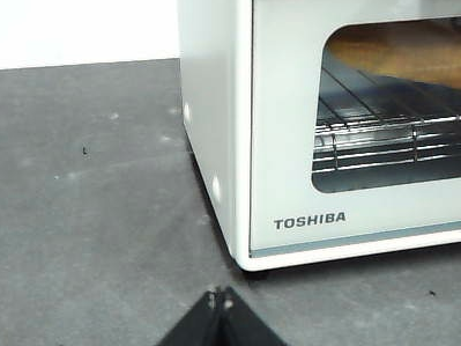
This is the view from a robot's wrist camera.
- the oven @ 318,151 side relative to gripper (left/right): Right
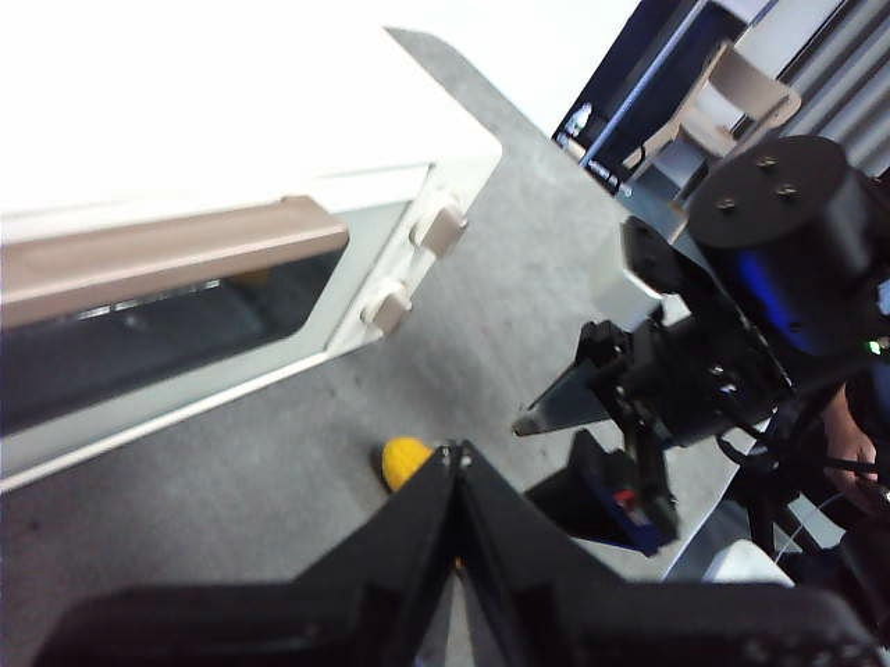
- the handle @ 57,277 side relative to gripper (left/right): Left
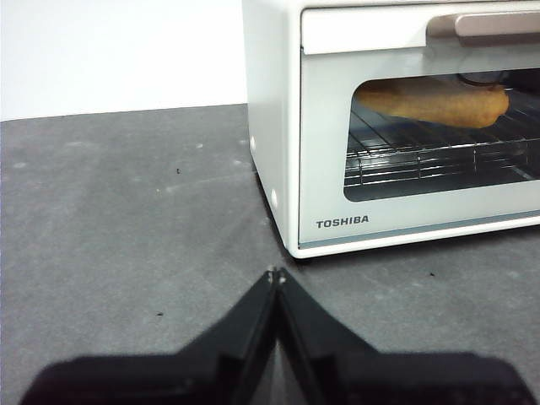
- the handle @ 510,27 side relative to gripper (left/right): Right
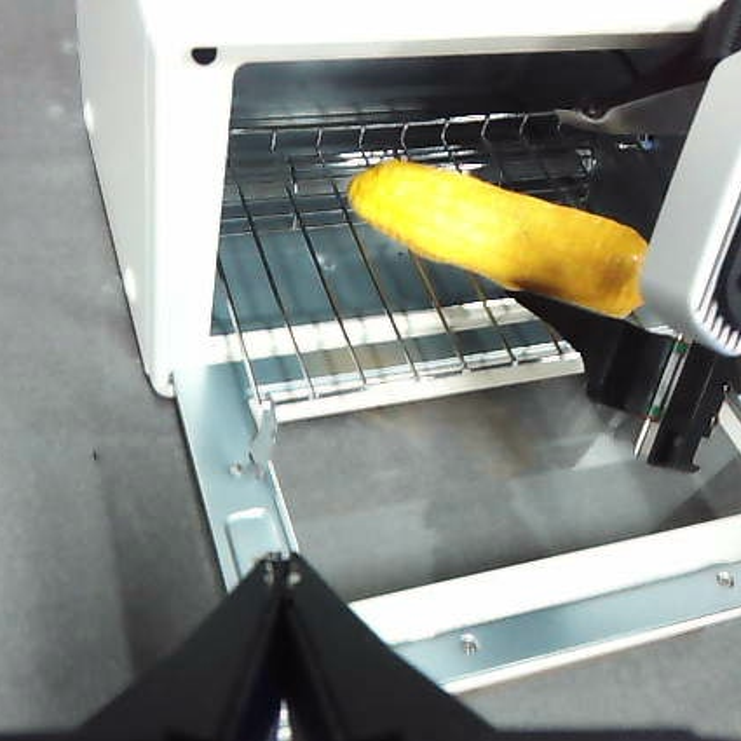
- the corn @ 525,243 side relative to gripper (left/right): Right
